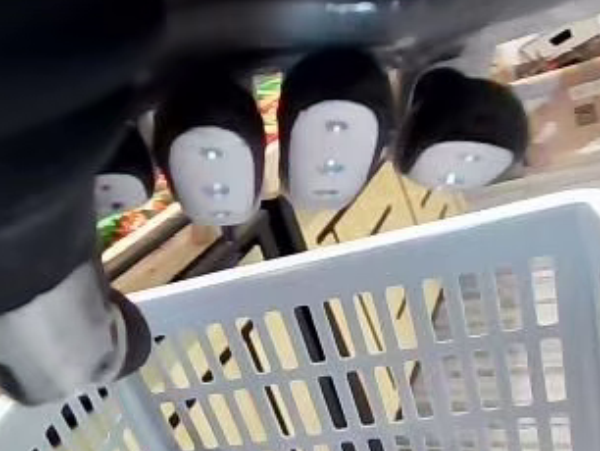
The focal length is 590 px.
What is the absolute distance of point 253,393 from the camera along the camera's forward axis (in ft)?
1.091

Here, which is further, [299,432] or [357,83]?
[299,432]

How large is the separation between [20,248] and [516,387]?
0.295 meters

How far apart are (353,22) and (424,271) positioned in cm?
23.2

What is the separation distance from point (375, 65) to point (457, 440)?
0.913ft

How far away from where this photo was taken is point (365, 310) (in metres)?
0.318

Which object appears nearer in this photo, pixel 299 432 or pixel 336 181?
pixel 336 181

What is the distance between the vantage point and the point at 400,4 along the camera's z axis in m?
0.088

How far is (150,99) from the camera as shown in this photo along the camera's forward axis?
0.305ft

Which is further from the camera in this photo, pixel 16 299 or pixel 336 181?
pixel 336 181

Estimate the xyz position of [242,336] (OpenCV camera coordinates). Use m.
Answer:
(-0.032, 0.061, 0.324)

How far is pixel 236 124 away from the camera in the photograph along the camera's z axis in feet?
0.294

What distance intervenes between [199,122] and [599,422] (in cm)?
28.5

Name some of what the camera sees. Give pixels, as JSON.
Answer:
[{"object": "basket", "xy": [387, 391]}]

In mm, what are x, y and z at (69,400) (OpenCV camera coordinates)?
(-116, 89, 287)

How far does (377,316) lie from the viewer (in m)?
0.315

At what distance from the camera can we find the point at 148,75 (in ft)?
0.301

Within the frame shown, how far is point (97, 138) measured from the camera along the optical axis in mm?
65
